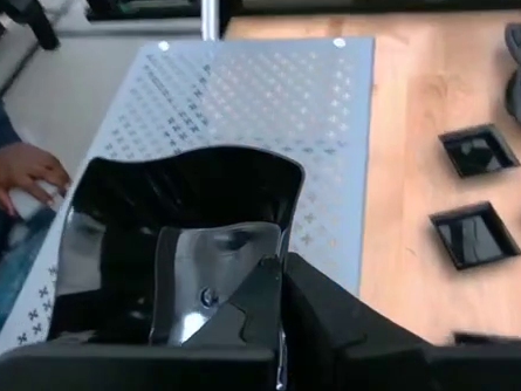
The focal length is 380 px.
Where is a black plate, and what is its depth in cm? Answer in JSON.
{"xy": [473, 232], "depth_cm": 37.7}
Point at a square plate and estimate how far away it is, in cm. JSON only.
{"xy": [480, 155], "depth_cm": 41.4}
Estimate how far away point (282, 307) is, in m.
0.09
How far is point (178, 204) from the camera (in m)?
0.15
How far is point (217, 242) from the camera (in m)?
0.15
